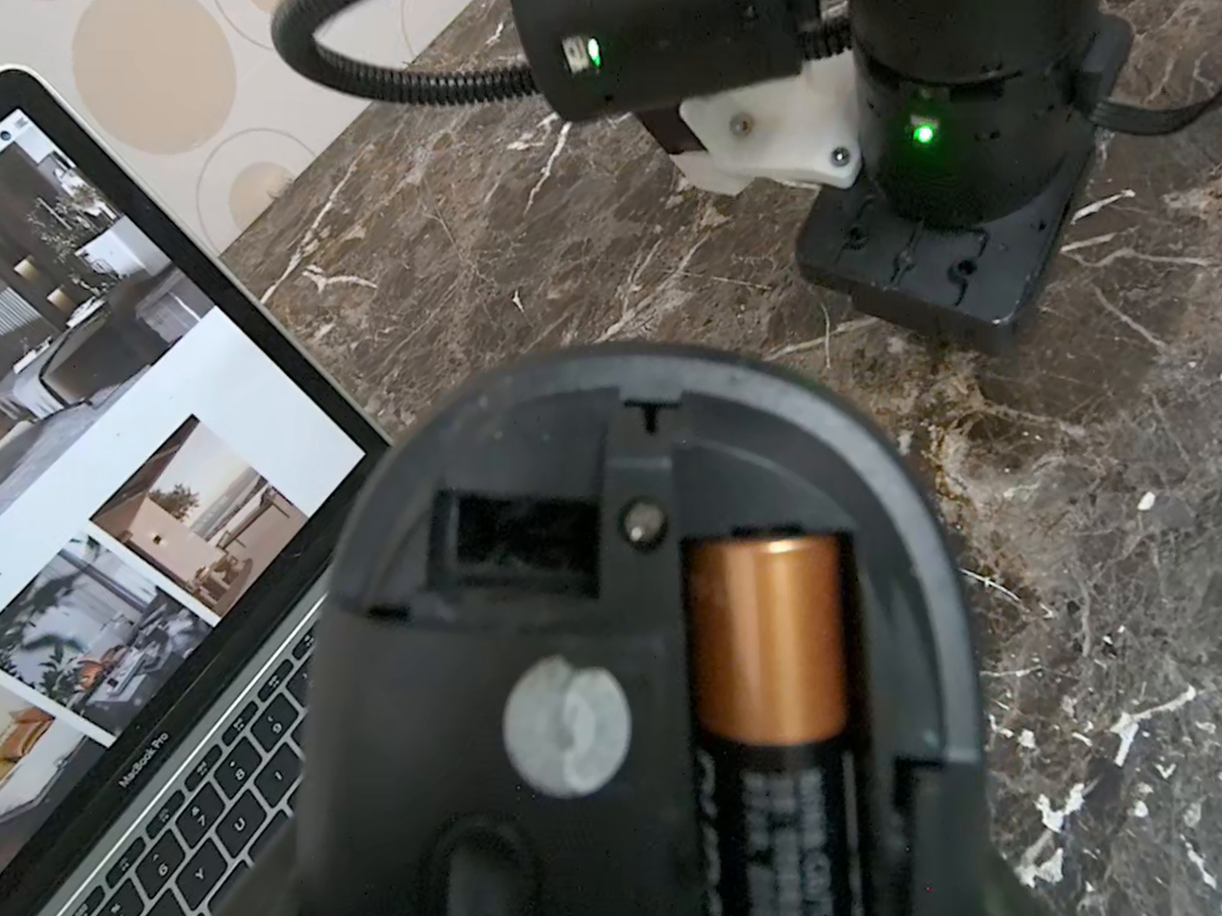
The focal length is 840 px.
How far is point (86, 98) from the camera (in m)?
0.540
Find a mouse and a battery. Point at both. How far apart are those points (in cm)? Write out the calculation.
Mouse: at (642, 712), depth ~ 6.7 cm
Battery: at (770, 649), depth ~ 6.8 cm
Offset in the image plane ~ 1.1 cm
Depth offset = 6.8 - 6.7 = 0.1 cm
Straight-line distance = sqrt(offset in the image plane**2 + depth offset**2) = sqrt(1.1**2 + 0.1**2) = 1.1 cm
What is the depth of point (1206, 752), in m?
0.231
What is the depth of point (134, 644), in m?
0.326
